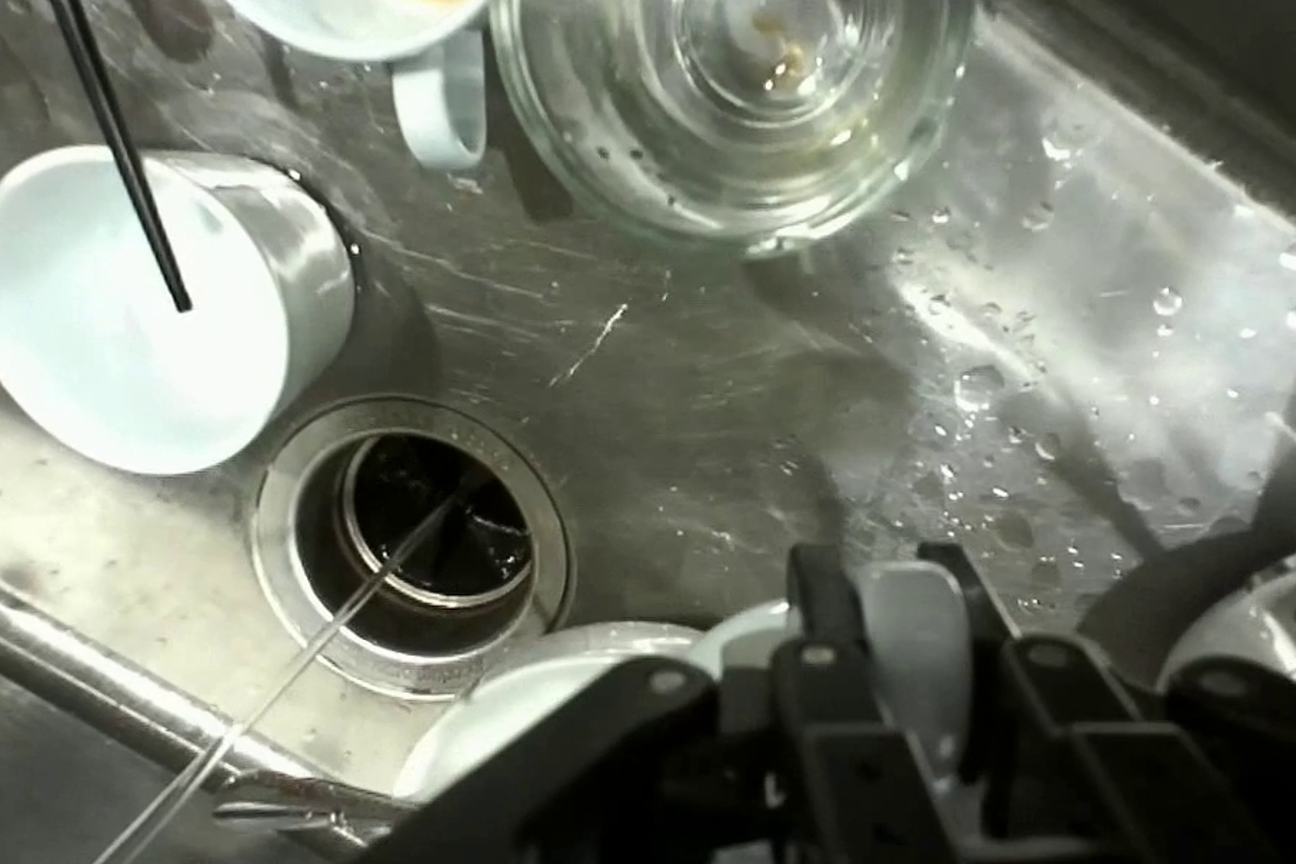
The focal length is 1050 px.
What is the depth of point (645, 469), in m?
0.354
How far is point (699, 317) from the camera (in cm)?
33.1
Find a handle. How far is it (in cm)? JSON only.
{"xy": [437, 87], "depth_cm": 25.4}
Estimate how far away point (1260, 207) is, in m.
0.295
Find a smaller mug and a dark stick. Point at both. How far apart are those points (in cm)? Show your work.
Smaller mug: pixel (152, 383), depth ≈ 29.3 cm
Dark stick: pixel (133, 173), depth ≈ 25.8 cm
Difference in the image plane ≈ 4.9 cm
Depth difference = 29.3 − 25.8 = 3.5 cm
Total distance = √(difference in the image plane² + depth difference²) = √(4.9² + 3.5²) = 6.0 cm
